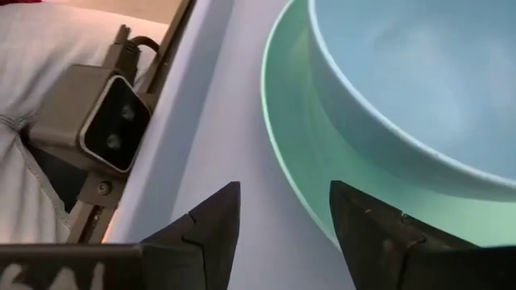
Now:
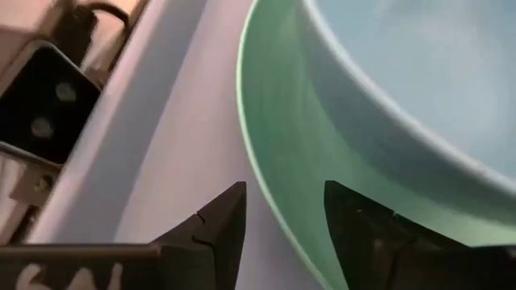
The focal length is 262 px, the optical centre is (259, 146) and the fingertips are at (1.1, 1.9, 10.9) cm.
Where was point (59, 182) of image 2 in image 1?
[128, 184]
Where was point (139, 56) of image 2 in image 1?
[181, 80]
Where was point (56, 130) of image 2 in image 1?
[122, 142]
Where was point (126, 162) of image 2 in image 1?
[175, 164]
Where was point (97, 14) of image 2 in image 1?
[139, 47]
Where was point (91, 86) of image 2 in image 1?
[144, 106]
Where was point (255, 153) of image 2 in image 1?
[278, 147]
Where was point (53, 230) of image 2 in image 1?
[127, 223]
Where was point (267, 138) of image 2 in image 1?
[289, 140]
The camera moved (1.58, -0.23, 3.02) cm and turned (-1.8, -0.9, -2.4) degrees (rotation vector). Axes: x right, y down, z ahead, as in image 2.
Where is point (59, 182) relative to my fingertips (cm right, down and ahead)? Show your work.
Match in image 1: (128, 184)
Lens distortion: small
With the camera's turn undone = (128, 184) rotated by (1.8, 0.9, 2.4) degrees = (132, 170)
Shift in x = 132 - 59 = 73 px
Pixels from centre = 132 - 259 = -127 px
Depth = (focal length * move right - pixels from centre * move ahead) / shift = (262 * 1.58 - (-127) * 3.02) / 73 = (413.96 - (-383.54)) / 73 = 797.5 / 73 = 10.9 cm
Right of the camera = (x - centre x) * depth / focal length = (59 - 259) * 10.9 / 262 = -8.3 cm
Down from the camera = (y - centre y) * depth / focal length = (182 - 146) * 10.9 / 262 = 1.5 cm
Offset = (right, down, depth) - fingertips = (-8.3, 1.5, 10.9) - (1.1, 1.9, 10.9) = (-9.4, -0.4, 0.0) cm
Is that point where the fingertips would close? no
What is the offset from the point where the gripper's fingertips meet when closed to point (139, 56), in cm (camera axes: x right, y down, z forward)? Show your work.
Match in image 1: (181, 80)
Lens distortion: small
With the camera's turn undone = (181, 80) rotated by (1.8, 0.9, 2.4) degrees = (188, 68)
Shift in x = 188 - 139 = 49 px
Pixels from centre = 188 - 259 = -71 px
Depth = (focal length * move right - pixels from centre * move ahead) / shift = (262 * 1.58 - (-71) * 3.02) / 49 = (413.96 - (-214.42)) / 49 = 628.38 / 49 = 12.8 cm
Right of the camera = (x - centre x) * depth / focal length = (139 - 259) * 12.8 / 262 = -5.9 cm
Down from the camera = (y - centre y) * depth / focal length = (56 - 146) * 12.8 / 262 = -4.4 cm
Offset = (right, down, depth) - fingertips = (-5.9, -4.4, 12.8) - (1.1, 1.9, 10.9) = (-7.0, -6.3, 1.9) cm
Is that point where the fingertips would close? no
